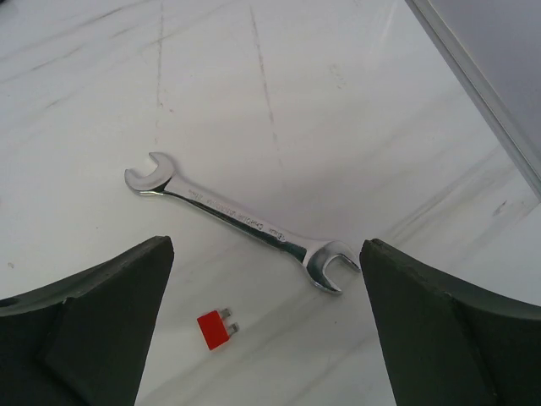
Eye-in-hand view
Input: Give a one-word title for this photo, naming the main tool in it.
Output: Wrench
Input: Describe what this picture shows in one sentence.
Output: A silver double open-ended wrench and a small red two-pronged piece, which looks like a fuse, lie on a pale marbled surface between two dark gripper fingers.
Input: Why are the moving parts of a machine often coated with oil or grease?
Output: It reduces friction and wear between the parts.
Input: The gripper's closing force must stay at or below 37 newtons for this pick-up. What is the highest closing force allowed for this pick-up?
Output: 37 newtons
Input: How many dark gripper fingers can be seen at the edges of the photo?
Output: Two
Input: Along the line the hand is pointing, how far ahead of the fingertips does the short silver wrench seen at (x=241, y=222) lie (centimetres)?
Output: 5 cm
